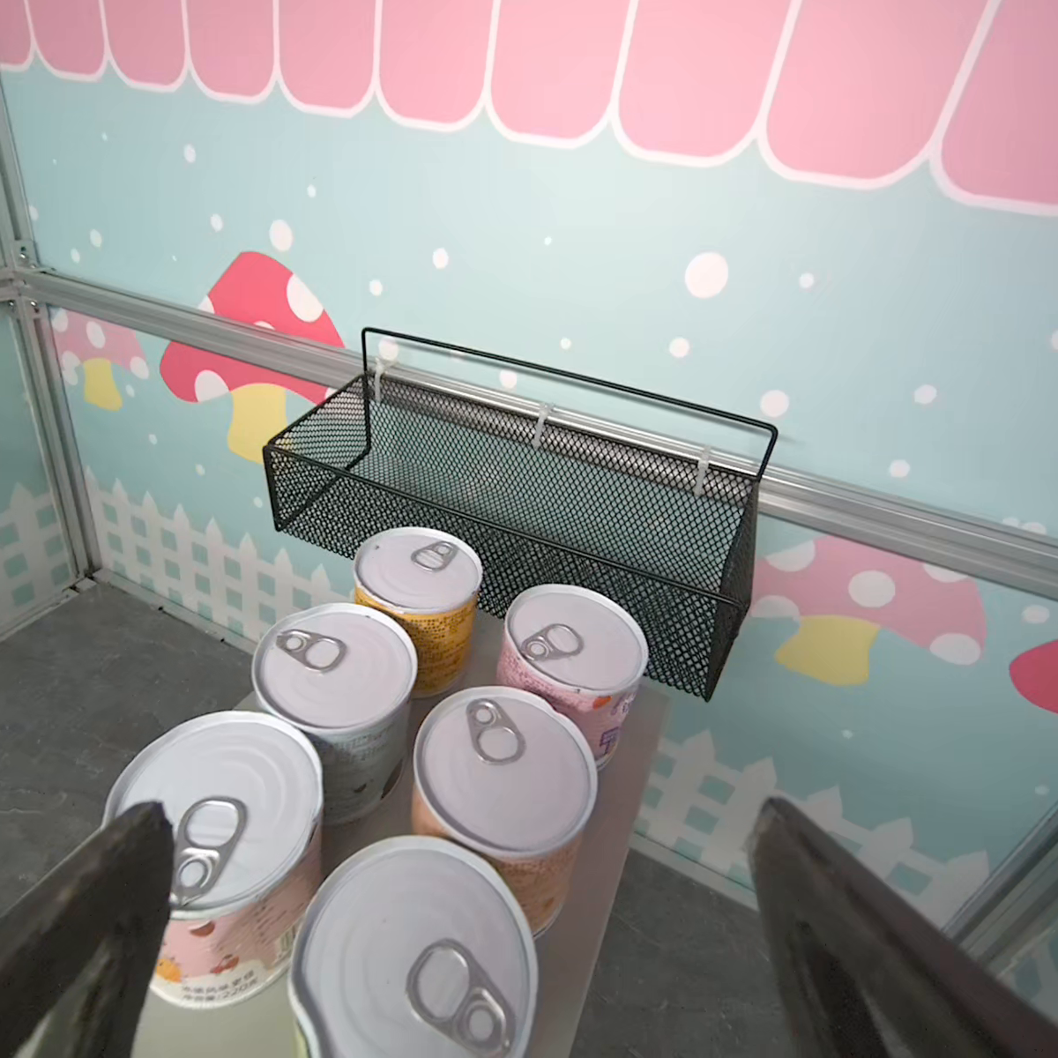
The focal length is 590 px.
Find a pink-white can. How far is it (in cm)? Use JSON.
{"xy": [577, 655], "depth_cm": 29.8}
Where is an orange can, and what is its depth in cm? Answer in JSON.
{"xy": [418, 567], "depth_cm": 34.2}
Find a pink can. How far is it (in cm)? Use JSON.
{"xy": [230, 773], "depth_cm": 22.6}
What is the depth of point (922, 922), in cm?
6.7
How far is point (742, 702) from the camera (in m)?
0.578
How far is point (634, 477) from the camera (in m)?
0.501
